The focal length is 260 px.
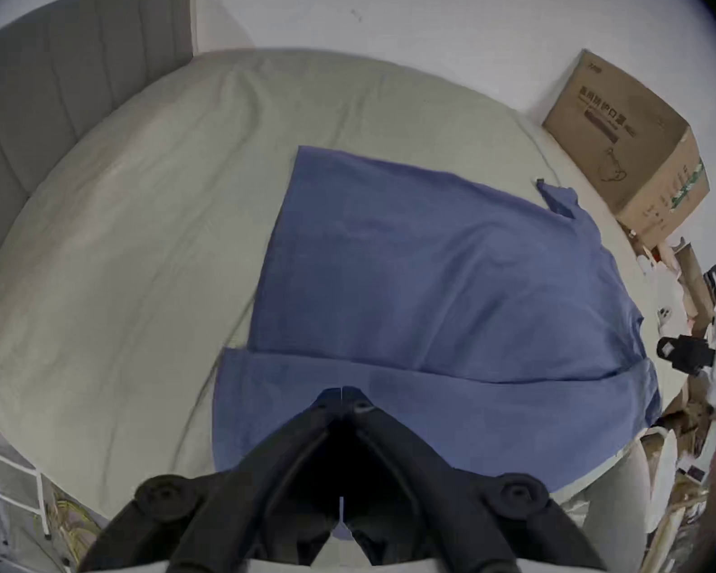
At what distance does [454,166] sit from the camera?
1.119 ft

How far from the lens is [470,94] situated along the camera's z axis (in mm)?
675

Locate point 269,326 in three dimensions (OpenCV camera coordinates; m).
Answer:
(-0.063, 0.029, 0.174)

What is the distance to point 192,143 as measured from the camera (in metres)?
0.257

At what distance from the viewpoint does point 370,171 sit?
0.936 feet

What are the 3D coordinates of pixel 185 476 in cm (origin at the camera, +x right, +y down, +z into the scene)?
(-11.0, 12.5, 11.2)

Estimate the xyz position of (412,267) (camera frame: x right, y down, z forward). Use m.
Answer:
(0.049, -0.017, 0.226)

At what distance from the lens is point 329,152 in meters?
0.288

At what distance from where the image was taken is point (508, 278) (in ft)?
0.820

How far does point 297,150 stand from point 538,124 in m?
1.190

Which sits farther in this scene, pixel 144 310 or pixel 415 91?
pixel 415 91

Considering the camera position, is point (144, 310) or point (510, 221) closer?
point (144, 310)

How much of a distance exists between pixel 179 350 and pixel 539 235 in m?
0.436

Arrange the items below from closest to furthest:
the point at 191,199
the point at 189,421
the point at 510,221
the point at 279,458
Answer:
the point at 279,458 → the point at 189,421 → the point at 191,199 → the point at 510,221

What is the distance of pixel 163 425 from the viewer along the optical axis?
12.3cm

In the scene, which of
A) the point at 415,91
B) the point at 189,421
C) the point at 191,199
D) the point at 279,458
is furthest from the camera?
the point at 415,91

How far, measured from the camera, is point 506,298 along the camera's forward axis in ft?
0.774

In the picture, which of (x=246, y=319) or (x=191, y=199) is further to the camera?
(x=191, y=199)

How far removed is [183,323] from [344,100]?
17.57 inches

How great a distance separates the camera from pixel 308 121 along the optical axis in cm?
32.3

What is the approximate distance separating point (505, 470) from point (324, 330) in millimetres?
196

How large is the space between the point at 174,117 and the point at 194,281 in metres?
0.343

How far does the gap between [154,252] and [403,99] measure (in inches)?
21.33
